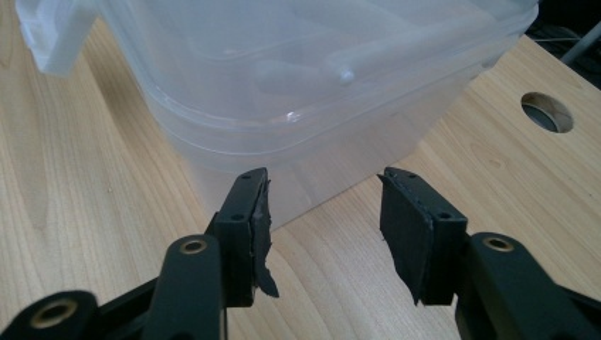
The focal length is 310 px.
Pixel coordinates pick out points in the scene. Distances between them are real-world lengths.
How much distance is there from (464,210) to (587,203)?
4.17 inches

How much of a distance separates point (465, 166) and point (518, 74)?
149 mm

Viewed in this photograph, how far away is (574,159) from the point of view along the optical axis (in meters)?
0.258

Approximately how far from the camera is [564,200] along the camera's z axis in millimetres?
234

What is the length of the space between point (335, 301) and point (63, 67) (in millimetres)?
197

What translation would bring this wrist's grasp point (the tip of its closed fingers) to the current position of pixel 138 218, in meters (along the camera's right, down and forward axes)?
(-0.106, 0.023, 0.072)

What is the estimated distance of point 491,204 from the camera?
22.3 centimetres

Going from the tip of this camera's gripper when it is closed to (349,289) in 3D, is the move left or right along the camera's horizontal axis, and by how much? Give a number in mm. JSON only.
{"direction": "right", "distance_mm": 20}

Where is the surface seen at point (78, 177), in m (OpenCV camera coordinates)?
(-0.139, 0.005, 0.192)

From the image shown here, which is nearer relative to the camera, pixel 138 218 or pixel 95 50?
pixel 138 218

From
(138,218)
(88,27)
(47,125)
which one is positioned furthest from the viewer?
(47,125)

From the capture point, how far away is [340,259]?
0.188 m

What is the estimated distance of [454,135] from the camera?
25.3 centimetres

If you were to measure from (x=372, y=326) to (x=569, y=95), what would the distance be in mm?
306

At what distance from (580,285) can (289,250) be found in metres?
0.191

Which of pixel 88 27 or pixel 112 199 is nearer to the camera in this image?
pixel 88 27

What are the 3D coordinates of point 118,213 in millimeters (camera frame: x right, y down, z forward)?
(-109, 26, 184)

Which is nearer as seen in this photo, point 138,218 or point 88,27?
point 88,27

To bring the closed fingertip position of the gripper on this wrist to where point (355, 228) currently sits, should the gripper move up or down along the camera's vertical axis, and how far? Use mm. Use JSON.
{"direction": "down", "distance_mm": 31}

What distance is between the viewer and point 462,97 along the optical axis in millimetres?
279

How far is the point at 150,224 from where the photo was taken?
0.603ft

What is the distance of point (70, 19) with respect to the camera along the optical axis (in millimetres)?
151

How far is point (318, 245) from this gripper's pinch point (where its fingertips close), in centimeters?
8.8

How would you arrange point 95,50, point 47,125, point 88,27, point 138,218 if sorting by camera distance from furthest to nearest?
1. point 95,50
2. point 47,125
3. point 138,218
4. point 88,27

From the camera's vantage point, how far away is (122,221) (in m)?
0.182

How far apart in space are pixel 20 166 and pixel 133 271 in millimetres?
104

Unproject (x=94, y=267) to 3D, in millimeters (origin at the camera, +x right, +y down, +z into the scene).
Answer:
(-113, 53, 168)
